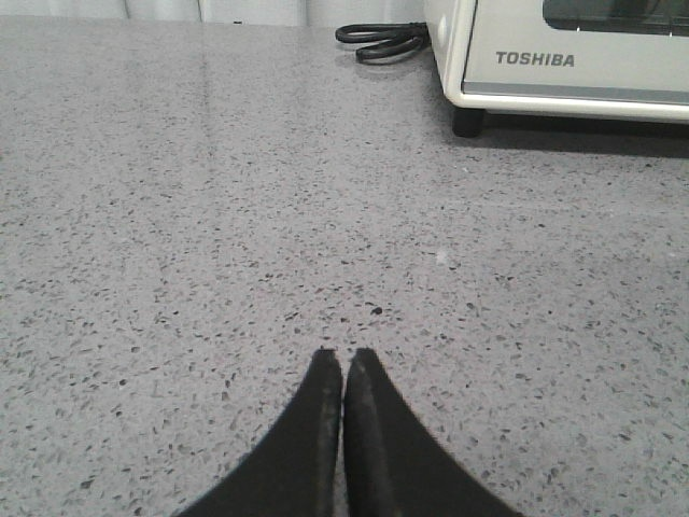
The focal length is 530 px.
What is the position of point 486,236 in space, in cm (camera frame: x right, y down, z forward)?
(6.4, 0.0, 24.1)

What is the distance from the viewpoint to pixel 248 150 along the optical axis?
0.31 m

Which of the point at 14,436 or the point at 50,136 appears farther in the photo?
the point at 50,136

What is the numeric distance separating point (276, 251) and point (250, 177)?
7.0cm

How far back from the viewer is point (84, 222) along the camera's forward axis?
246 millimetres

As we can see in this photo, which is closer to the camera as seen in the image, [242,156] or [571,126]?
[242,156]

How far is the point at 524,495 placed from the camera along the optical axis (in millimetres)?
143

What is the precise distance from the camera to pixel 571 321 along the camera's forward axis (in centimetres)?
19.7

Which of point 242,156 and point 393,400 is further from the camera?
point 242,156

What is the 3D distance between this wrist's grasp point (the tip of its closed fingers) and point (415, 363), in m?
0.07

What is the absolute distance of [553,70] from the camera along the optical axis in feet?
0.94

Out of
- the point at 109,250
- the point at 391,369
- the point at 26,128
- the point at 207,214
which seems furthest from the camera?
the point at 26,128

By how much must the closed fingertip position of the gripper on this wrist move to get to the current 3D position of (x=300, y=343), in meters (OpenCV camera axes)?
(-0.015, 0.004, 0.070)

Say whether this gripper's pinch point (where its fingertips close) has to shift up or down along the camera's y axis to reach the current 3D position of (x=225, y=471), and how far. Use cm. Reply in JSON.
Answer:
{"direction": "down", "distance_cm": 3.1}

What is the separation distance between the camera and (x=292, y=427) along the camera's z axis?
81mm

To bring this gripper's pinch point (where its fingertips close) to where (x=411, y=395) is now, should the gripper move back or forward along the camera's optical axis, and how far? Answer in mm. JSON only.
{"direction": "forward", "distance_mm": 53}

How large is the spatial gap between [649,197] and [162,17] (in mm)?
490

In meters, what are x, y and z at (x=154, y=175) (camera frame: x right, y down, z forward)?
(-0.101, -0.033, 0.283)

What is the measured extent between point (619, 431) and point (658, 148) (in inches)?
8.70

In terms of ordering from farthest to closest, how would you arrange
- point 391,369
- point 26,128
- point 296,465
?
1. point 26,128
2. point 391,369
3. point 296,465

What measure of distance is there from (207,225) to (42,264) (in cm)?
6.8

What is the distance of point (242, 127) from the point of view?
13.28 inches

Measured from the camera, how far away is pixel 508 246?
0.23 meters

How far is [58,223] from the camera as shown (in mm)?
245

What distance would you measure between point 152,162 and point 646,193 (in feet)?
0.86

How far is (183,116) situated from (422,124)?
157mm

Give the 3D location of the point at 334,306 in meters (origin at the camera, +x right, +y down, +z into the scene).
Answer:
(-0.004, 0.026, 0.202)
